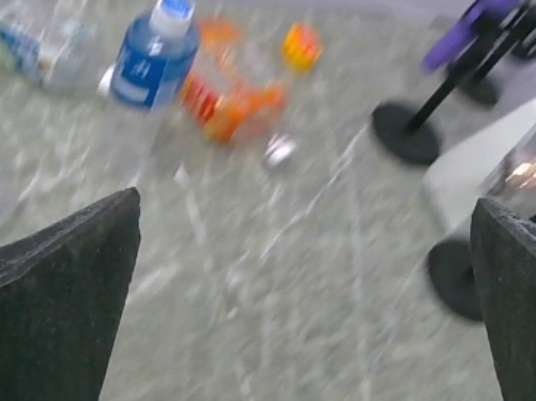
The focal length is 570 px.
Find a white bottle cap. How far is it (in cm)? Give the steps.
Location: (173, 15)
Edge pixels: (154, 9), (190, 21)
Size in pixels = sqrt((190 - 154)^2 + (21 - 9)^2) = 38 px
Physical size: about 3.0 cm
Depth = focal length * physical size / size in pixels = 570 * 3.0 / 38 = 45.0 cm
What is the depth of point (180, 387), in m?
0.487
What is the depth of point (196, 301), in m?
0.540
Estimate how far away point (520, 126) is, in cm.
66.7
